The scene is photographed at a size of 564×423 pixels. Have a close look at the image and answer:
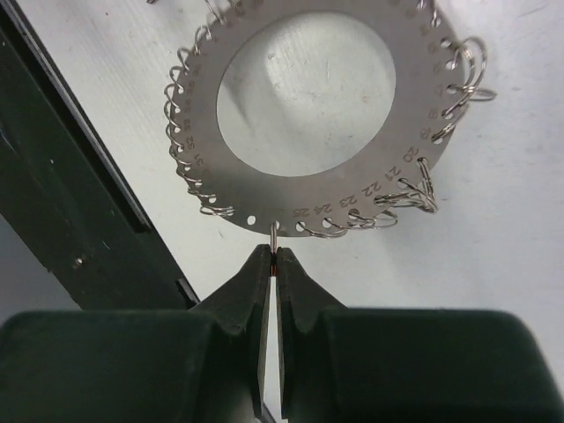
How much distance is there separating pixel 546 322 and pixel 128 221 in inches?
13.18

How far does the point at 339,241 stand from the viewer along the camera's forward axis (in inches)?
10.01

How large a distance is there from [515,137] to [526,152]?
1.1 centimetres

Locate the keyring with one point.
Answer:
(273, 198)

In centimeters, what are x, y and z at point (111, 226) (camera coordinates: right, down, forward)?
(-14.9, 1.4, 30.6)

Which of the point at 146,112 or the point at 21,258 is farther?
the point at 21,258

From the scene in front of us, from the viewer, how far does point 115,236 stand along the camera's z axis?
311 millimetres

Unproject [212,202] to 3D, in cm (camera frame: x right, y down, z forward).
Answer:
(-3.0, -0.4, 15.6)

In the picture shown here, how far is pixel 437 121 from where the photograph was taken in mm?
136

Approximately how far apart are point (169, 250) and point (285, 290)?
0.234 meters

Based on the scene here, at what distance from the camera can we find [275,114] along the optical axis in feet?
0.724

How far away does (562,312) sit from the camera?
0.237 metres

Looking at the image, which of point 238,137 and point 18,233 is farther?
point 18,233

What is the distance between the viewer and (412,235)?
0.237 m

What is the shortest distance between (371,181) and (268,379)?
29.1 cm

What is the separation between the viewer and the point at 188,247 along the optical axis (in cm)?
29.4

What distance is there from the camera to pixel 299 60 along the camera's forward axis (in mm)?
202

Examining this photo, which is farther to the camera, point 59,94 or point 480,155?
point 59,94
